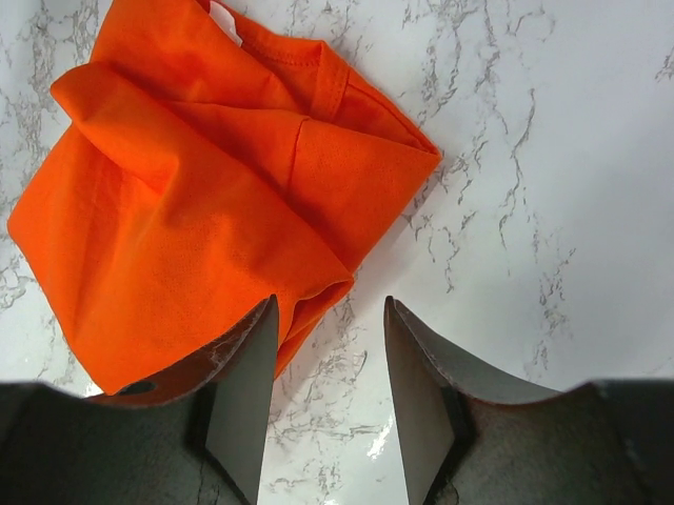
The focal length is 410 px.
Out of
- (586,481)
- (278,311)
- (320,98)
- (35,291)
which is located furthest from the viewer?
(35,291)

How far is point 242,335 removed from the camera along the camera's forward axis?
10.9 centimetres

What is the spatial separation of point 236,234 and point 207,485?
0.392 feet

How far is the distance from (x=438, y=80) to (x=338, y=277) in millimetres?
104

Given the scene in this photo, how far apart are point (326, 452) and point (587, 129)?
0.687ft

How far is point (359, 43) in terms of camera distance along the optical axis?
203 millimetres

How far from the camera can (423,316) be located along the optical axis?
20.6cm

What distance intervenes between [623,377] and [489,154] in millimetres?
119

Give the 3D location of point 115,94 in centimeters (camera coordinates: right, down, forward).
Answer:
(-11.7, -8.5, 21.7)

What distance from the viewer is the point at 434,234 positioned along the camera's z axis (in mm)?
200

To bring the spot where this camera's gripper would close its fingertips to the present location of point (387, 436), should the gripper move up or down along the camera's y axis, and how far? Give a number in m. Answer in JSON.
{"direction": "down", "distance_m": 0.077}

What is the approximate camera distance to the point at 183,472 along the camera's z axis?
0.061m

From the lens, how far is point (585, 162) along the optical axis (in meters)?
0.175

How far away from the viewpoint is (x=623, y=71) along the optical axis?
0.167 m

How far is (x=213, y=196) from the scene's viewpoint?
0.606 ft

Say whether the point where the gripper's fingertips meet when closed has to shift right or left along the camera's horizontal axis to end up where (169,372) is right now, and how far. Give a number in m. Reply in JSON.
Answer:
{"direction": "left", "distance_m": 0.033}

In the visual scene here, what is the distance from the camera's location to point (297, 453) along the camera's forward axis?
0.241 meters

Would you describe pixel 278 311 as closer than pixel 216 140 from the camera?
Yes

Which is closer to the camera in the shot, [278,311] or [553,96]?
[278,311]

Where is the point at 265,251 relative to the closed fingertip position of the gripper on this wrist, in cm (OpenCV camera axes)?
(-2.7, -2.1, 2.4)

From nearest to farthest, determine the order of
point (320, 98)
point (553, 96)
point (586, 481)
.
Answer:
point (586, 481), point (553, 96), point (320, 98)

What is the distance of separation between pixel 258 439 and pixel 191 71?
0.633ft

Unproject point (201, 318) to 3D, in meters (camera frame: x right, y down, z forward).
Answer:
(-0.060, 0.029, 0.184)

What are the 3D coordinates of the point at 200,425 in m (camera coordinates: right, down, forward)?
(-0.022, 0.028, 0.066)

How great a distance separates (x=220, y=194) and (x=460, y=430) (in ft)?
0.501

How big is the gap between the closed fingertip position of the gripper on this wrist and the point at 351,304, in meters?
0.071

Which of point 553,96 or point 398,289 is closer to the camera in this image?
point 553,96
